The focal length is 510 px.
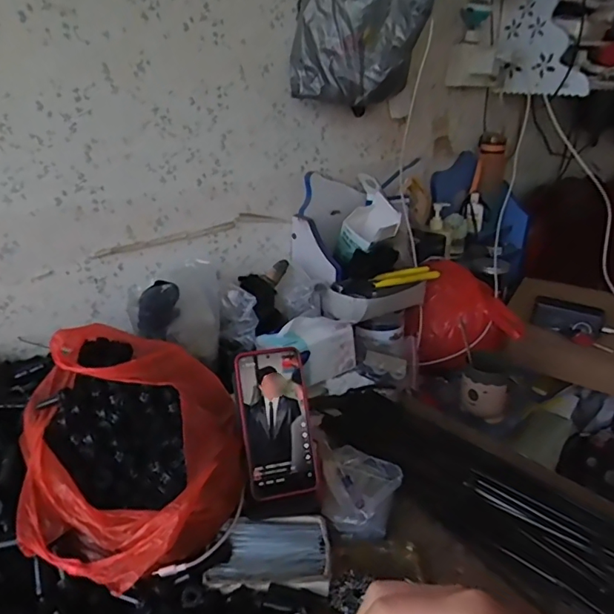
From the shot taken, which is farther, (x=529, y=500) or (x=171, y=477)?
(x=529, y=500)

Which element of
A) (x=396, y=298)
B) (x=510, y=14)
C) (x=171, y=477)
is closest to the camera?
(x=171, y=477)

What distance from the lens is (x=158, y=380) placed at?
597 mm

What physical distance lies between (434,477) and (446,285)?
44.6 centimetres

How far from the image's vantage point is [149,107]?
773 mm

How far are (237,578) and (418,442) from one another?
32.8 cm

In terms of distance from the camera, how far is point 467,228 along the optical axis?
4.370 feet

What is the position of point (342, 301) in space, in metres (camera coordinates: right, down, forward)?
(0.065, -0.010, 0.928)

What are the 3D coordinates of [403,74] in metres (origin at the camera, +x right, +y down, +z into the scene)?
(0.189, -0.453, 1.000)

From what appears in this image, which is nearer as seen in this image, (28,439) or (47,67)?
(28,439)

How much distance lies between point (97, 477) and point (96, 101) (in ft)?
1.65

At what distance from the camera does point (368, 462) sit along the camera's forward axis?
67.4 cm

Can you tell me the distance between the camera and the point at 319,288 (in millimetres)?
942

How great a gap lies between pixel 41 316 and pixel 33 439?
28.0cm

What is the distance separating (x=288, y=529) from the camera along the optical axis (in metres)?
0.57

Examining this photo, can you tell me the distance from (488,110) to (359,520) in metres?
1.15

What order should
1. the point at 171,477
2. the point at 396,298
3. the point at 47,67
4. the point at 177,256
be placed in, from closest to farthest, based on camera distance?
the point at 171,477 < the point at 47,67 < the point at 177,256 < the point at 396,298

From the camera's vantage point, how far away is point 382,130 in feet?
3.62

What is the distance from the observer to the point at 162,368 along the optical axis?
0.61 meters

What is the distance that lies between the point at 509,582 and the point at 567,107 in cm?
111.1

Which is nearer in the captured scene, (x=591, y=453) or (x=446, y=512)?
(x=446, y=512)

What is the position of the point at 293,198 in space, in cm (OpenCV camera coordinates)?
(-2.7, -21.4, 101.0)

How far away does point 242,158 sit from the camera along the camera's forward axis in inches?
35.55
